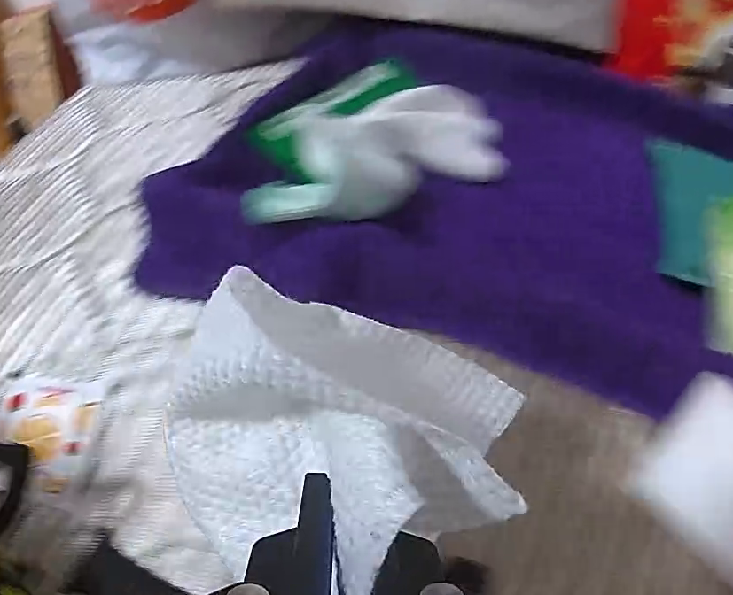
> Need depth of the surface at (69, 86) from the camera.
699 mm
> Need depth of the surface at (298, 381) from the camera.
108 mm
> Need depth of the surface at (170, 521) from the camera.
193 mm
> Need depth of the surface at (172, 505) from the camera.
197 mm
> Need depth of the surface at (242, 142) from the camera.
289 mm
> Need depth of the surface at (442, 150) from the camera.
284 mm
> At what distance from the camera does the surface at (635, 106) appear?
311 mm
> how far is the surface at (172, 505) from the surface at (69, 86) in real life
748 mm
